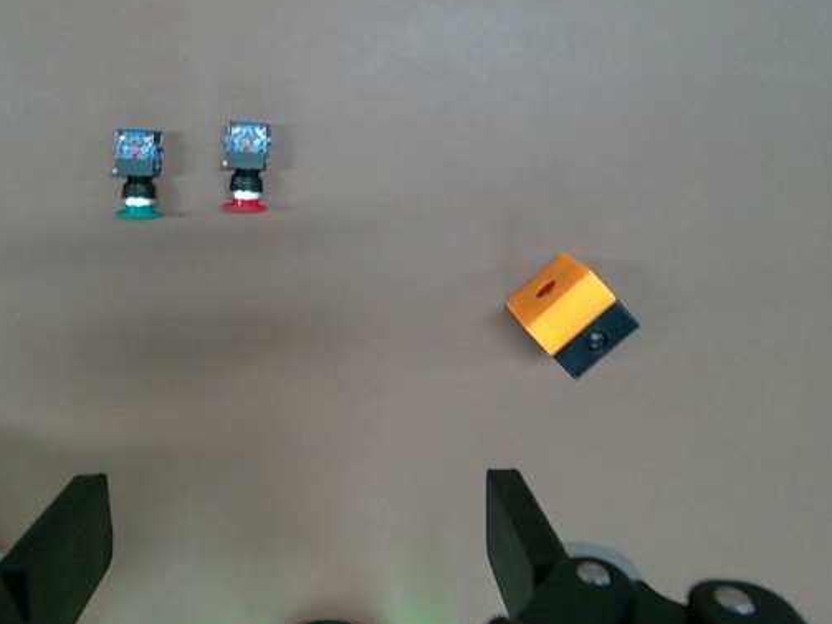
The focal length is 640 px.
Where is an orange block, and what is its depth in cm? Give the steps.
Position in the image: (566, 295)
Opposite edges: (528, 330), (593, 273)
Size in pixels = √((593 − 528)² + (330 − 273)²) = 86 px
Actual size ≈ 7.0 cm
Distance = focal length × actual size / size in pixels = 640 × 7.0 / 86 = 52.1 cm
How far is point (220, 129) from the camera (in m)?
0.577
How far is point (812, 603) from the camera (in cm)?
66.1
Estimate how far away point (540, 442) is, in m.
0.632
